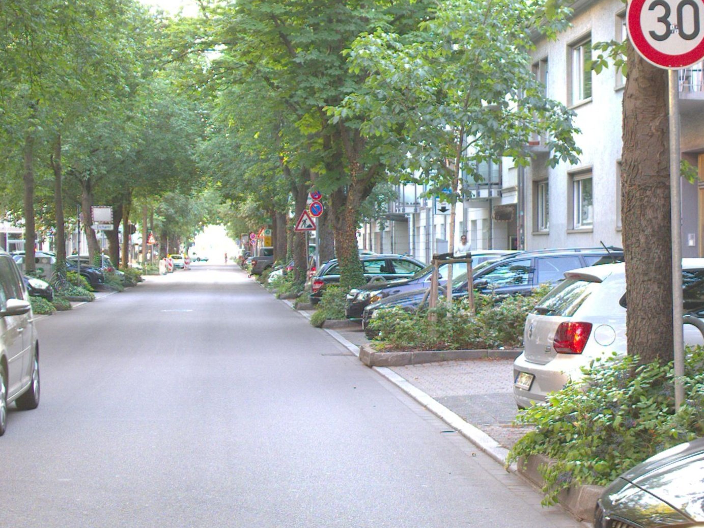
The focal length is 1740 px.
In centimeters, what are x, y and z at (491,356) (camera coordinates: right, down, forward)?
(190, 124, 2360)

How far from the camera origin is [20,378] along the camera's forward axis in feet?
49.3

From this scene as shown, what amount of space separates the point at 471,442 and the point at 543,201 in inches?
1419

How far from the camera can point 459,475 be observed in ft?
40.2

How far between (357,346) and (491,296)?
356cm

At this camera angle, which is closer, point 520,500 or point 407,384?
point 520,500

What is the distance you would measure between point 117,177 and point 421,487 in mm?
65929

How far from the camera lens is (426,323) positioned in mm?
24030

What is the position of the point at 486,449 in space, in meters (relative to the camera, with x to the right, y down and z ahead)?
(1.09, 1.49, 14.07)

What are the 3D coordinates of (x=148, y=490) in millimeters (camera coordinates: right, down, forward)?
(-1329, 1469, 11423)

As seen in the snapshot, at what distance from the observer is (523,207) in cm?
5560

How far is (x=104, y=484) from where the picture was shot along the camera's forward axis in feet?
37.8

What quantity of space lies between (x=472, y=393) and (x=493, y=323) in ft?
16.4

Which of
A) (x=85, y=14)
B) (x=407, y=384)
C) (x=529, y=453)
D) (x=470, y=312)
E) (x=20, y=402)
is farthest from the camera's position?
(x=85, y=14)

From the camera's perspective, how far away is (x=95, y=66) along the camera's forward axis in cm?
4092

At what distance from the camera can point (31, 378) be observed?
15.7 m

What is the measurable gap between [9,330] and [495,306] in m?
12.1

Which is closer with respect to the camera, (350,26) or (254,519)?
(254,519)

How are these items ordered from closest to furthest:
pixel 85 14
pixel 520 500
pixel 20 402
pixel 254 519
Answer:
pixel 254 519 → pixel 520 500 → pixel 20 402 → pixel 85 14

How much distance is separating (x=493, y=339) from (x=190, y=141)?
52.9 metres

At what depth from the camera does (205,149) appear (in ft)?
248

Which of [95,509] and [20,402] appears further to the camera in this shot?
[20,402]

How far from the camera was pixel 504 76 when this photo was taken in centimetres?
2368
